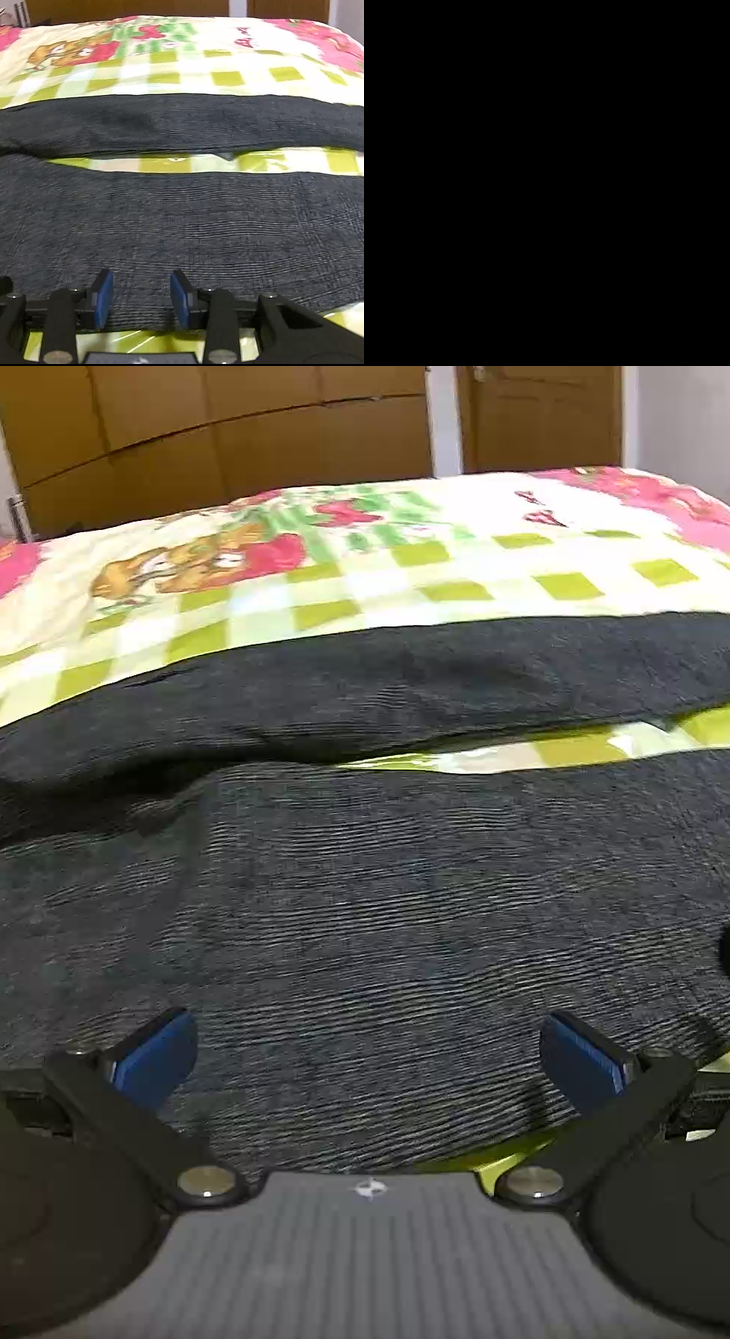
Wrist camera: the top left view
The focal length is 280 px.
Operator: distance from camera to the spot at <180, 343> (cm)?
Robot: 16.1 centimetres
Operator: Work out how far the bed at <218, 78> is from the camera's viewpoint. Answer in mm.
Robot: 470 millimetres
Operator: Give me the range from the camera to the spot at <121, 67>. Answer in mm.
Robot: 524 millimetres
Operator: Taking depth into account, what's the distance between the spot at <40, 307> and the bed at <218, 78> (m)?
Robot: 0.468 metres
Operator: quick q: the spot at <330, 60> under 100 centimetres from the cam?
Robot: yes
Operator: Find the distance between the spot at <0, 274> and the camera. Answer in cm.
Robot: 19.3 centimetres
